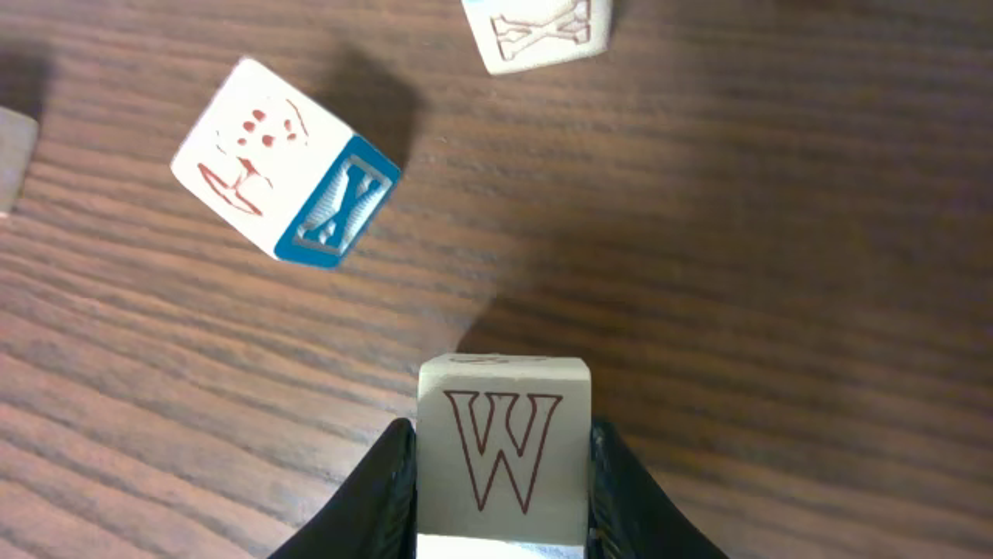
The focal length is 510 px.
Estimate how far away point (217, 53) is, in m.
0.14
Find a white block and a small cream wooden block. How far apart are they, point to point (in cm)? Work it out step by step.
White block: pixel (532, 33), depth ~ 10.7 cm
Small cream wooden block: pixel (501, 404), depth ~ 9.0 cm
Gap across the image ~ 7.5 cm
Depth gap = 10.7 - 9.0 = 1.7 cm
Total distance = sqrt(gap across the image**2 + depth gap**2) = sqrt(7.5**2 + 1.7**2) = 7.7 cm
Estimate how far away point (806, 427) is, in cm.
10.8
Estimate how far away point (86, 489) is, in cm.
13.4
